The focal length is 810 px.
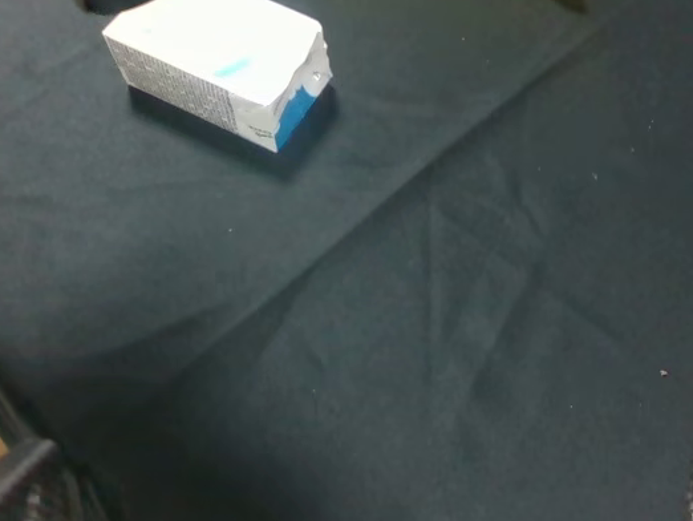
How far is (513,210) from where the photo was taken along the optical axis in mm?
427

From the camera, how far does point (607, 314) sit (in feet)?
1.291

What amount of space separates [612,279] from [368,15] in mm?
230

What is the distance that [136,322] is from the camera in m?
0.398

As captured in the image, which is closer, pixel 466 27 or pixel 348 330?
pixel 348 330

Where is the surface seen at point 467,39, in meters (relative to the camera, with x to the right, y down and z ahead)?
(0.074, -0.136, 0.499)

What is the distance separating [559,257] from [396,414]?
0.119 metres

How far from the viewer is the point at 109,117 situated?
471 mm

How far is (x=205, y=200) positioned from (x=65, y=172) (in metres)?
0.082

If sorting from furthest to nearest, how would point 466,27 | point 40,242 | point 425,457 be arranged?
point 466,27 → point 40,242 → point 425,457

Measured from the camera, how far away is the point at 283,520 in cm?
34.5

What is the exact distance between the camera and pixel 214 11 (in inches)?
17.85

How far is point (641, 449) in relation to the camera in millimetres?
357

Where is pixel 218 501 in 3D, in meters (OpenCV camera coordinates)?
(-0.055, 0.104, 0.350)

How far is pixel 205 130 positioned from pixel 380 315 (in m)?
0.156

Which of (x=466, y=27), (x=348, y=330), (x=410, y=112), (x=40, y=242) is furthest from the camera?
(x=466, y=27)

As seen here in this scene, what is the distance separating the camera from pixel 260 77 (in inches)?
16.81

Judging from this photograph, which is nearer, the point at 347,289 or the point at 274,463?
the point at 274,463

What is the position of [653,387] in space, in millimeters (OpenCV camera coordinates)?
(140, 58, 373)

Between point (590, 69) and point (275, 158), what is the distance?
0.194m

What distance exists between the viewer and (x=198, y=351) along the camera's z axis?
0.388 meters

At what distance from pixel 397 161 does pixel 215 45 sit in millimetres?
117

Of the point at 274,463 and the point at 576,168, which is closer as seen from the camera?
the point at 274,463
